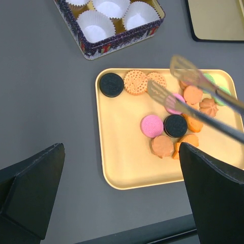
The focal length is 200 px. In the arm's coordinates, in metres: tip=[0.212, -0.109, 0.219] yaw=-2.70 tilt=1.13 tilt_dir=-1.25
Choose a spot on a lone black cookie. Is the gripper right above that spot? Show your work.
Lone black cookie: at (111, 84)
Going straight down, the gripper lands at: (93, 161)
Offset right in the image ~ 0.026 m
Offset up in the image ~ 0.137 m
Image right, in the arm's axes = (cos(yaw), sin(yaw)) = (cos(-2.70), sin(-2.70)) = (-0.904, -0.427)
Image up, in the arm's axes = (-sin(yaw), cos(yaw)) = (0.427, -0.904)
Move = offset right * image right + offset up * image up = 0.026 * (-0.904, -0.427) + 0.137 * (0.427, -0.904) = (0.035, -0.135) m
Target = tip + move = (0.212, -0.109) + (0.035, -0.135) = (0.247, -0.244) m
Distance to move = sqrt(0.035**2 + (-0.135)**2) = 0.139 m
Lined up (within 0.02 m)? 0.139 >= 0.02, so no
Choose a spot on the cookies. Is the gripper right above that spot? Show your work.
Cookies: at (152, 125)
Going straight down, the gripper lands at: (93, 161)
Offset right in the image ~ 0.105 m
Offset up in the image ~ 0.066 m
Image right, in the arm's axes = (cos(yaw), sin(yaw)) = (cos(-2.70), sin(-2.70)) = (-0.904, -0.427)
Image up, in the arm's axes = (-sin(yaw), cos(yaw)) = (0.427, -0.904)
Move = offset right * image right + offset up * image up = 0.105 * (-0.904, -0.427) + 0.066 * (0.427, -0.904) = (-0.067, -0.104) m
Target = tip + move = (0.212, -0.109) + (-0.067, -0.104) = (0.145, -0.213) m
Distance to move = sqrt((-0.067)**2 + (-0.104)**2) = 0.124 m
Lined up (within 0.02 m)? 0.124 >= 0.02, so no
